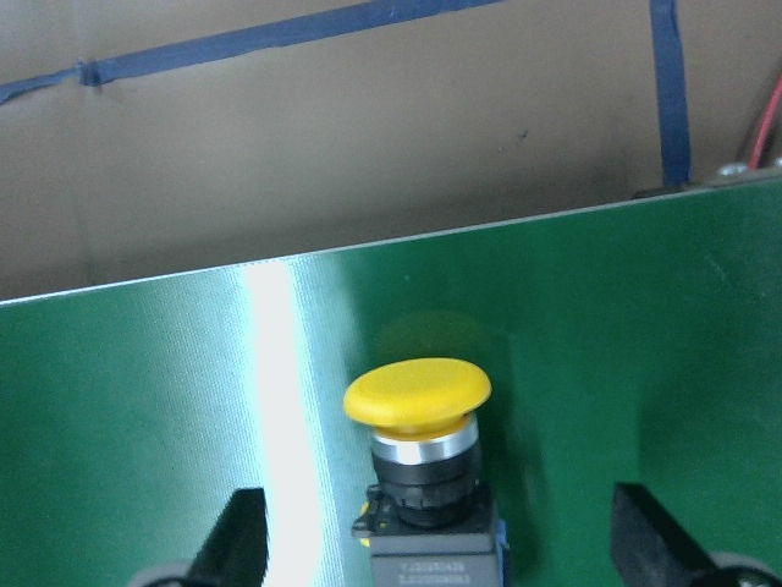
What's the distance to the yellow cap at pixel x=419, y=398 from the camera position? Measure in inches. 5.8
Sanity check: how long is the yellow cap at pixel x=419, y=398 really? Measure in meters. 0.039
